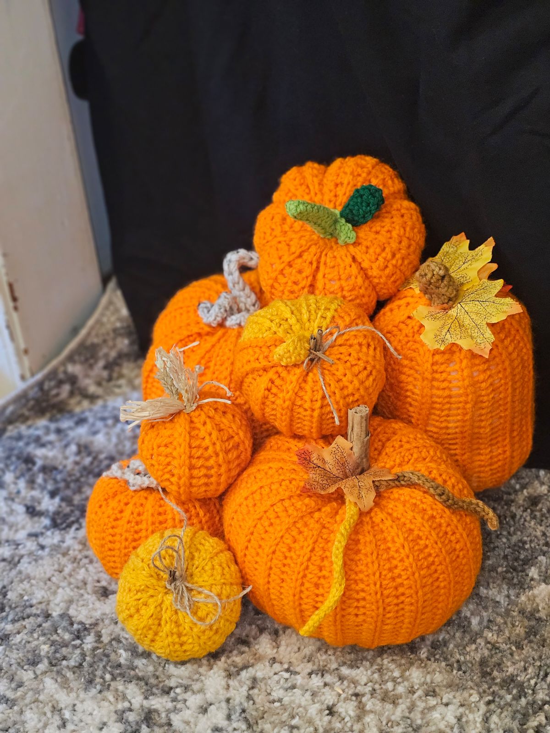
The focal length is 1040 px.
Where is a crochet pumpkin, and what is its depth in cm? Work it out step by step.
Location: (372, 544)
Edge pixels: (224, 529), (480, 551)
Span in pixels = sqrt((480 - 224)^2 + (551 - 529)^2) = 257 px
Actual span ≈ 22.0 cm
Distance from the camera = focal length * actual span / span in pixels = 1040 * 22.0 / 257 = 89.0 cm
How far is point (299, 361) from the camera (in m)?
0.896
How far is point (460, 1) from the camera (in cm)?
87.0
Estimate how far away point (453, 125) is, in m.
0.920
